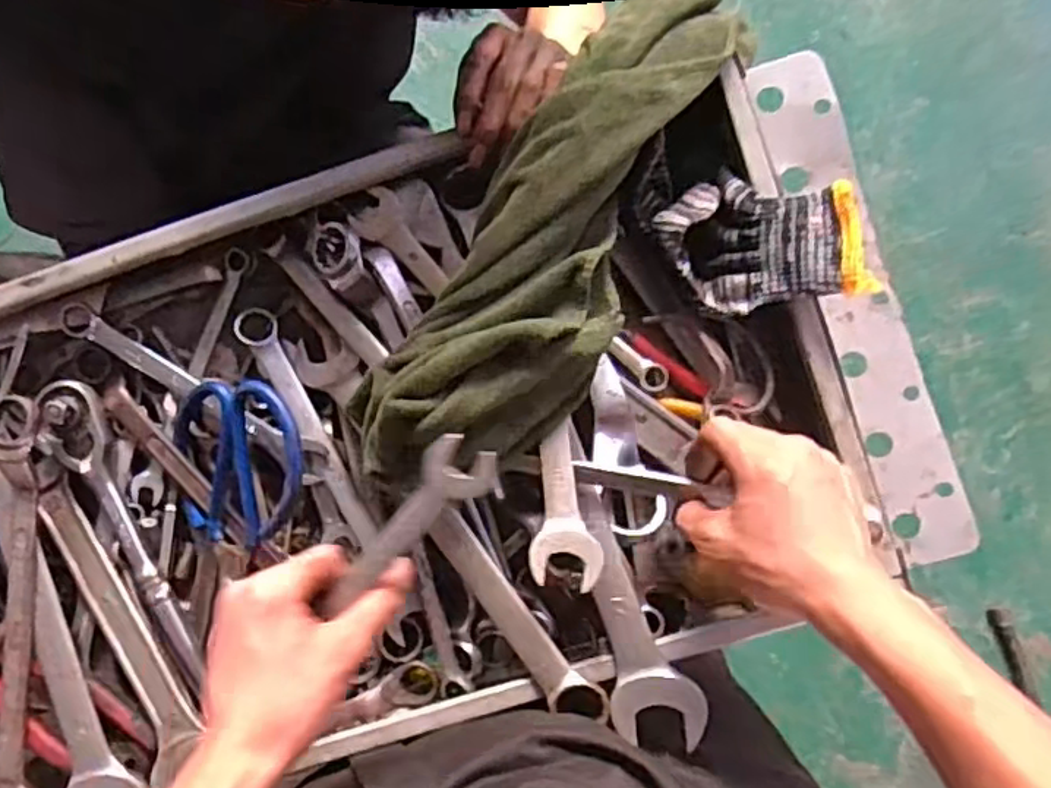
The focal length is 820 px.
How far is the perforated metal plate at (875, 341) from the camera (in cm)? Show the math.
Edge pixels: (778, 58), (943, 562)
Physical size: about 34.9 cm
Size in the image = sqrt((943 - 778)^2 + (562 - 58)^2) = 530 px
Distance from the camera = focal length * physical size / size in the image = 820 * 34.9 / 530 = 54.0 cm
